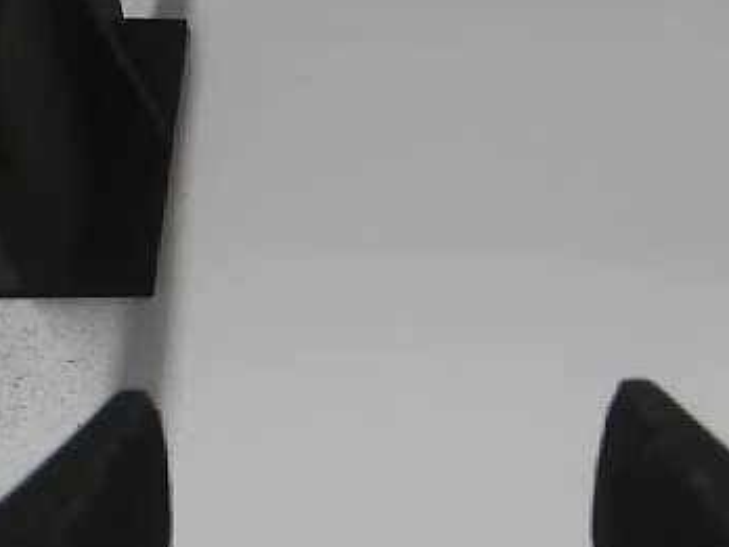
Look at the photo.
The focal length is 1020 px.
Please tell me whether point column 380, row 89 or point column 105, row 451 is farther from the camera.
Point column 380, row 89
Please tell me whether point column 65, row 19 or point column 361, row 170 is farther from the camera.
Point column 361, row 170
Could you check if point column 84, row 239 is closer to the camera than 10 inches?
No
From the camera, how far is point column 704, row 407? Round it.
15 inches
How far into the scene is point column 692, row 279, counting from the camera? Round it.
16 inches
